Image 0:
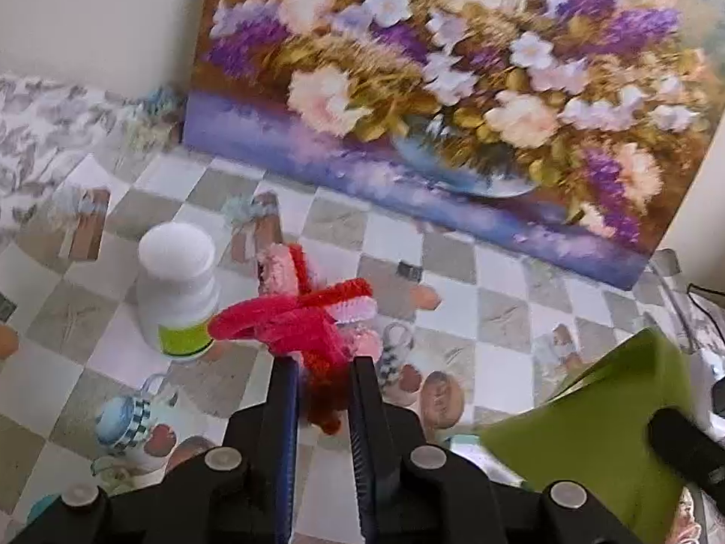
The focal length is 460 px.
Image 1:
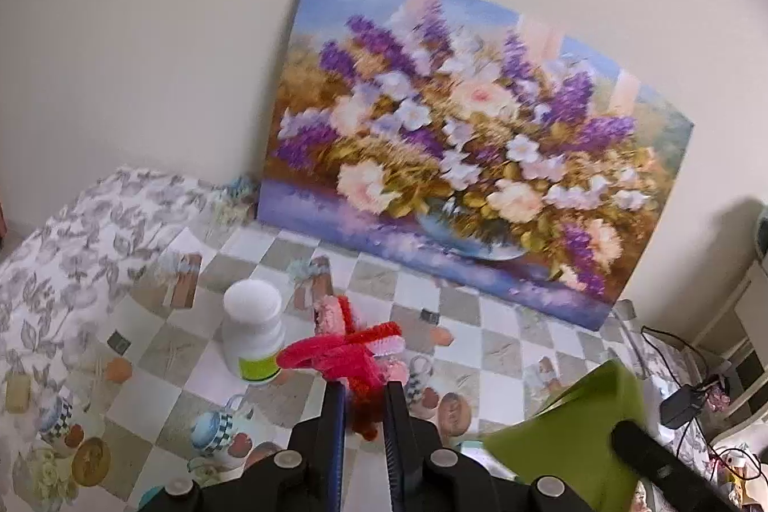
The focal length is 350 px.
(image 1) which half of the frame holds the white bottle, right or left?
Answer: left
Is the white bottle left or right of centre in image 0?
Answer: left
